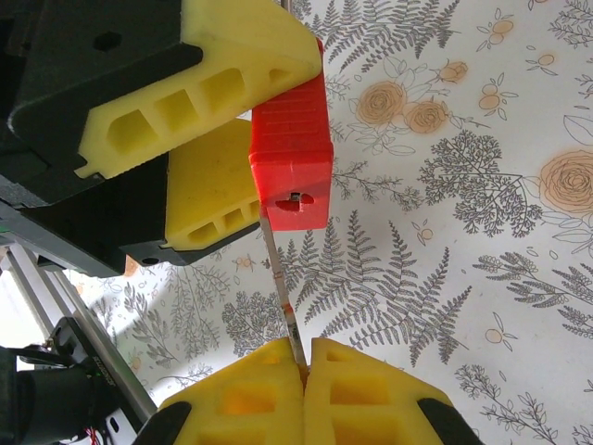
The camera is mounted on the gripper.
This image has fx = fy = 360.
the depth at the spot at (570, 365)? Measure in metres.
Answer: roughly 0.189 metres
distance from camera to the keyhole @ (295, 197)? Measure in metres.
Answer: roughly 0.100 metres
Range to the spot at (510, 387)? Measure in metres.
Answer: roughly 0.199 metres
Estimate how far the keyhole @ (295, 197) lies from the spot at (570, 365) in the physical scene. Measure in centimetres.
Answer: roughly 18.9 centimetres
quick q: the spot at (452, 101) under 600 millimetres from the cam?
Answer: yes
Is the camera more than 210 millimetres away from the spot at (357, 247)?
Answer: yes
